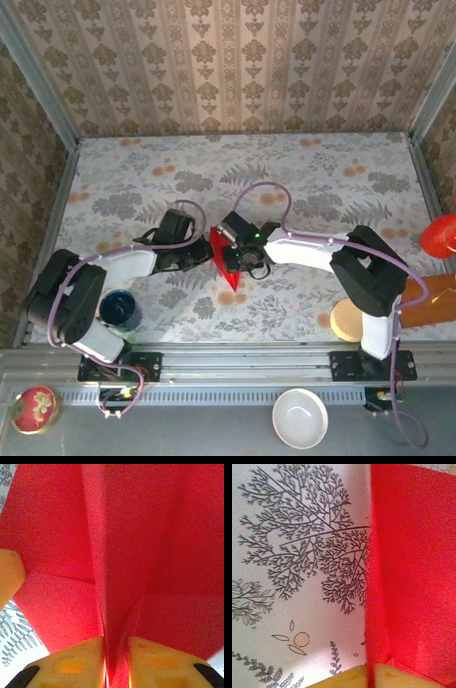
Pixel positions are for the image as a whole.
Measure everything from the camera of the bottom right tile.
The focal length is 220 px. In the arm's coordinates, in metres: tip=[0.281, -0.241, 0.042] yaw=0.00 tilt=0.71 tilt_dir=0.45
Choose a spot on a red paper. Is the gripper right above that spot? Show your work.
Red paper: at (443, 574)
Spot straight below the gripper: (341, 655)
Error right in the image: about 0.045 m
Error up in the image: about 0.042 m
Image right, in the arm's axes = (cos(yaw), sin(yaw)) = (cos(0.00), sin(0.00)) = (1.000, 0.000)
Image up, in the arm's axes = (-sin(yaw), cos(yaw)) = (0.000, 1.000)
Move = error right * image right + error up * image up = 0.045 * (1.000, 0.000) + 0.042 * (0.000, 1.000) = (0.045, 0.042) m
Goal = tip + move = (0.281, -0.241) + (0.045, 0.042) = (0.326, -0.199) m
Distance to move = sqrt(0.045^2 + 0.042^2) = 0.062 m
Lined up (within 0.02 m)? 0.062 >= 0.02, so no
